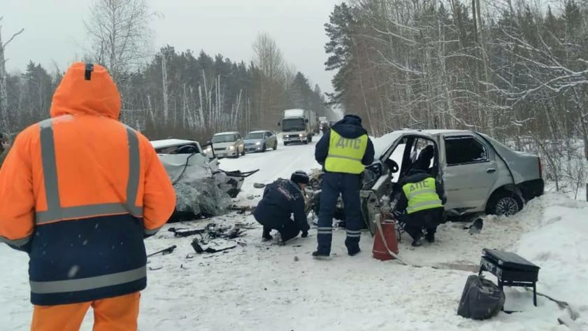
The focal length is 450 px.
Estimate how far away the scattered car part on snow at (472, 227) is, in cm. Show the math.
Opposite edges: (468, 232), (483, 220)
Physical size ≈ 30.5 cm
Size in the image = √((483 − 468)² + (232 − 220)²) = 19 px
Distance = focal length × physical size ÷ size in the image = 450 × 30.5 ÷ 19 = 722.4 cm
